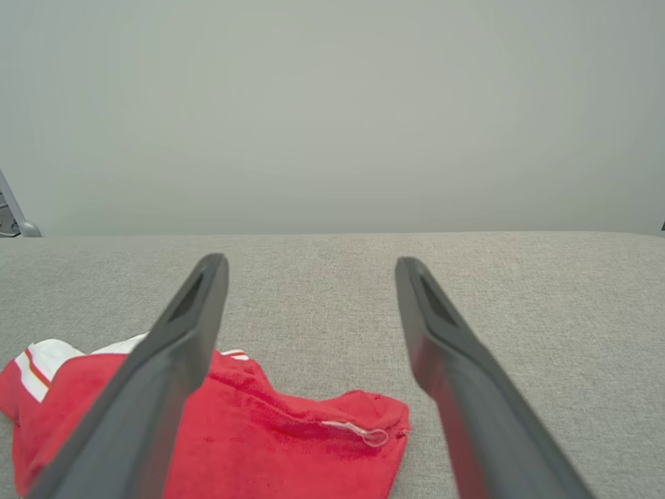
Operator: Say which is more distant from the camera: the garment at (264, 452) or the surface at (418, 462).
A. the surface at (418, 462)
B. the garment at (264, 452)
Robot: A
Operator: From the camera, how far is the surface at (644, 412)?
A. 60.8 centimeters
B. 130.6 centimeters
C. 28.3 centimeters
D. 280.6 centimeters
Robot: C
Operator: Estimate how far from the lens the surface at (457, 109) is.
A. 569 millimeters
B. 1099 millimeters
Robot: A
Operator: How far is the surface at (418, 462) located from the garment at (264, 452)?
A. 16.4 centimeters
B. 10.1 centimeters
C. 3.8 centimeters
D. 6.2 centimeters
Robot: B
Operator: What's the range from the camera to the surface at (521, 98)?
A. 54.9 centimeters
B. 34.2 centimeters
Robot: A
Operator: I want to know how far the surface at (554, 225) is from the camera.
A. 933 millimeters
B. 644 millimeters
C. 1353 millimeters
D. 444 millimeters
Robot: B
